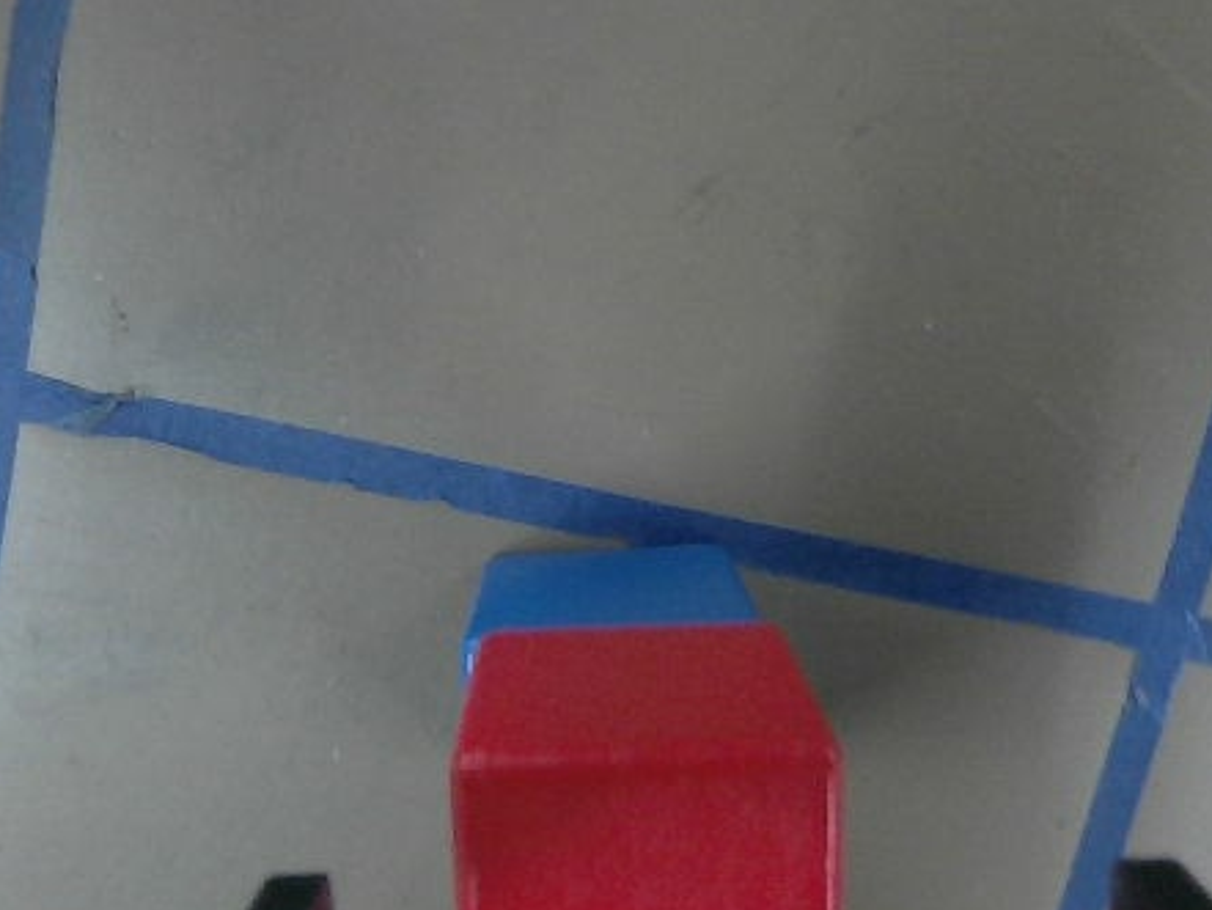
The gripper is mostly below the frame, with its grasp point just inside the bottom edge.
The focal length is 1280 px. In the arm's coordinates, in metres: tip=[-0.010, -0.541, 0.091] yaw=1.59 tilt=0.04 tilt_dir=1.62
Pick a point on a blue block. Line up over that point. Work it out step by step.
Blue block: at (682, 584)
Going straight down, the gripper lands at: (712, 892)
Gap right in the picture ≈ 0.002 m
Gap up in the picture ≈ 0.024 m
Picture right, in the arm's axes = (cos(yaw), sin(yaw)) = (cos(1.59), sin(1.59)) = (-0.019, 1.000)
Picture up, in the arm's axes = (-sin(yaw), cos(yaw)) = (-1.000, -0.019)
Move = gap right × picture right + gap up × picture up = 0.002 × (-0.019, 1.000) + 0.024 × (-1.000, -0.019) = (-0.024, 0.002) m
Goal = tip + move = (-0.010, -0.541) + (-0.024, 0.002) = (-0.034, -0.539) m
Distance to move = √((-0.024)² + 0.002²) = 0.024 m
Lined up before moving (within 0.02 m)? 0.024 ≥ 0.02, so no
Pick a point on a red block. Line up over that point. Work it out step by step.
Red block: at (647, 771)
Going straight down, the gripper lands at: (712, 892)
Gap right in the picture ≈ -0.008 m
Gap up in the picture ≈ 0.016 m
Picture right, in the arm's axes = (cos(yaw), sin(yaw)) = (cos(1.59), sin(1.59)) = (-0.019, 1.000)
Picture up, in the arm's axes = (-sin(yaw), cos(yaw)) = (-1.000, -0.019)
Move = gap right × picture right + gap up × picture up = -0.008 × (-0.019, 1.000) + 0.016 × (-1.000, -0.019) = (-0.016, -0.008) m
Goal = tip + move = (-0.010, -0.541) + (-0.016, -0.008) = (-0.026, -0.549) m
Distance to move = √((-0.016)² + (-0.008)²) = 0.018 m
Lined up before moving (within 0.02 m)? 0.018 < 0.02, so yes
